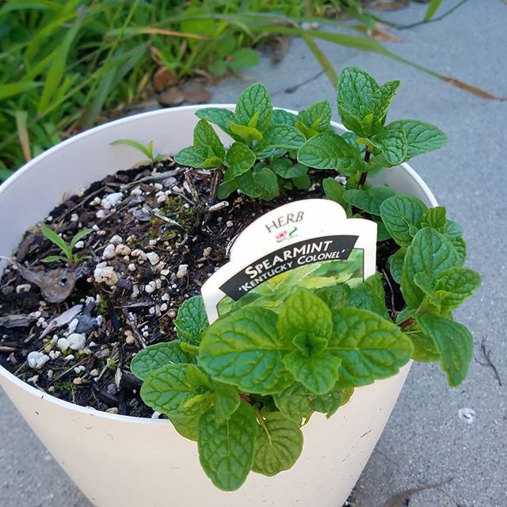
the green mint leaf @ x=246, y=351 est. width (centimetres) = 2.8
depth at the green mint leaf @ x=246, y=351 (centimetres) = 34.1
true width of the mint plant @ x=308, y=308 (centimetres) = 12.2
